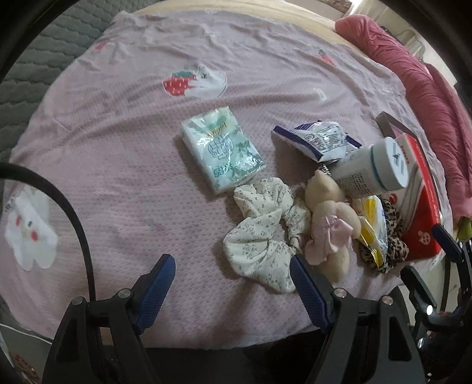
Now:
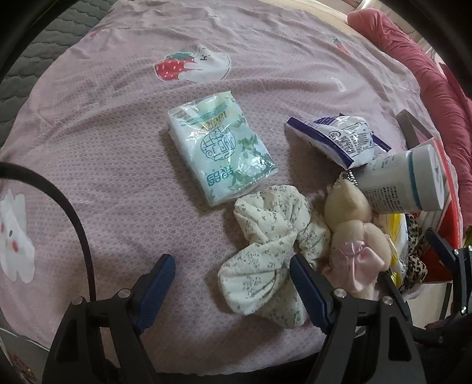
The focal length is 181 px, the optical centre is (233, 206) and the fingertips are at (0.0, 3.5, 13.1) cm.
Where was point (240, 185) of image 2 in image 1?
[238, 177]
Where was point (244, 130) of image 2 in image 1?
[239, 136]
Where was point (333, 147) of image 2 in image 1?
[308, 147]
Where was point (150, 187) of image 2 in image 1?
[167, 181]
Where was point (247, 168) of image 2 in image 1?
[243, 164]
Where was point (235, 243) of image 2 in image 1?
[235, 222]
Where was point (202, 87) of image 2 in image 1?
[206, 103]
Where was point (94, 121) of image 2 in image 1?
[115, 128]
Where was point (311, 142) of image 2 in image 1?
[292, 144]
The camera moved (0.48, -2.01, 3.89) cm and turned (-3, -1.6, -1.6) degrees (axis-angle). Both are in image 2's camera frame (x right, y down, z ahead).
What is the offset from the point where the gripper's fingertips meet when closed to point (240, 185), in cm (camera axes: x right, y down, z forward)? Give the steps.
Same point in image 1: (238, 177)
Lens distortion: too large to triangulate
Estimated depth ≈ 11.9 cm
Right of the camera = (x − centre x) × depth / focal length = (240 − 233) × 11.9 / 181 = 0.5 cm
Down from the camera = (y − centre y) × depth / focal length = (185 − 206) × 11.9 / 181 = -1.4 cm
Offset = (right, down, depth) − fingertips = (0.5, -1.4, 11.9) − (0.0, 3.5, 13.1) = (0.5, -4.9, -1.2) cm
Would closing now pinch that exact spot? no
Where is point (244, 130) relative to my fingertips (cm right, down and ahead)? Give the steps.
Same point in image 1: (239, 136)
Lens distortion: small
Without the rotation = (239, 136) rotated by (3, 1.6, 1.6) degrees = (246, 125)
Shift in y = 125 − 130 = -5 px, too small to triangulate
Estimated depth ≈ 12.2 cm
Right of the camera ≈ 0.7 cm
Down from the camera ≈ -5.4 cm
Offset = (right, down, depth) − fingertips = (0.7, -5.4, 12.2) − (0.0, 3.5, 13.1) = (0.7, -8.9, -0.9) cm
Would closing now pinch that exact spot? no
